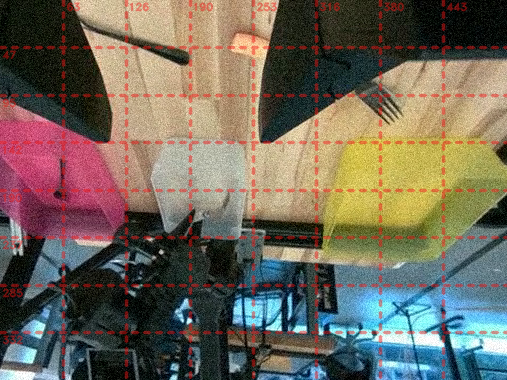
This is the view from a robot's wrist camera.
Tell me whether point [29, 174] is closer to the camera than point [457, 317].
Yes.

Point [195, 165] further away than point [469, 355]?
No.

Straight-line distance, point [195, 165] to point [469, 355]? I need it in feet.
16.2 feet.

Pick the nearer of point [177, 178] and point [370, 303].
Point [177, 178].

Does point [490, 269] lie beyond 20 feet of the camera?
No.

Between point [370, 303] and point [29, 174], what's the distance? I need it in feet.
11.9 feet.

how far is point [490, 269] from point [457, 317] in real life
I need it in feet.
4.1 feet.

